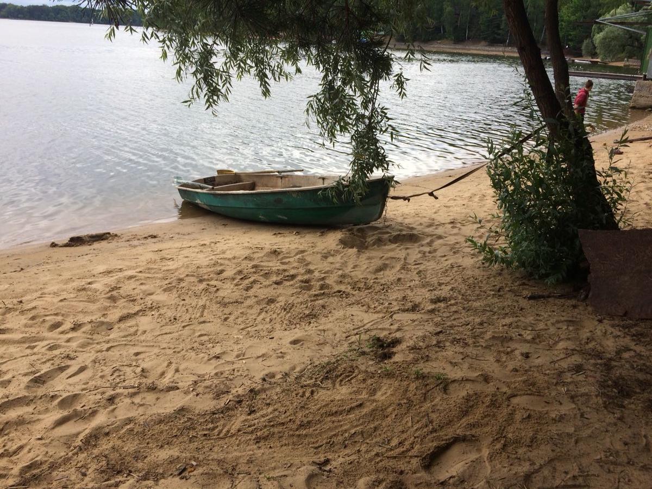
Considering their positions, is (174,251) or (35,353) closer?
(35,353)

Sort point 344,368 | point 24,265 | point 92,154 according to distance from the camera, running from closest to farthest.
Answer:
point 344,368 → point 24,265 → point 92,154

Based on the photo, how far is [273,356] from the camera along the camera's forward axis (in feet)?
14.2

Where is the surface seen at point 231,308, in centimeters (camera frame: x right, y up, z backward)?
(-96, -65, -539)

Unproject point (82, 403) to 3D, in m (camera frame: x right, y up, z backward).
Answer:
(-1.71, -1.12, -3.75)

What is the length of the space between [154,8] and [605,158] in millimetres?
11488

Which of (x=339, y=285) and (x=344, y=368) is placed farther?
(x=339, y=285)

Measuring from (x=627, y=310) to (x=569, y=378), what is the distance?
1.20 metres

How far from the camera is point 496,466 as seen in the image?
116 inches

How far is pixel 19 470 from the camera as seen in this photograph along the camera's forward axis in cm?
310

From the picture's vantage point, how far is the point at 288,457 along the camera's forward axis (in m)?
3.12

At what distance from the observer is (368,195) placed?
790cm

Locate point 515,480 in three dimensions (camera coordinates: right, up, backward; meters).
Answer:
(1.01, -1.26, -2.84)

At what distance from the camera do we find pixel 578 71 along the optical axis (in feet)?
134

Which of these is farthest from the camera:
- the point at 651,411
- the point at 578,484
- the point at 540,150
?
the point at 540,150

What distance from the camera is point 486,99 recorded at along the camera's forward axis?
2903 cm

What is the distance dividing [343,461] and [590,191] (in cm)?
353

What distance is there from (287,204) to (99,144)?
411 inches

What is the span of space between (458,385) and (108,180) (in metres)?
11.6

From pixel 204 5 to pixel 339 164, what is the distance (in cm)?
1102

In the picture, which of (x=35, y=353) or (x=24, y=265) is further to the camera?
(x=24, y=265)

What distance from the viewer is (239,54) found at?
5.77 meters

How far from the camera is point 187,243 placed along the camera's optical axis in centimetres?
859
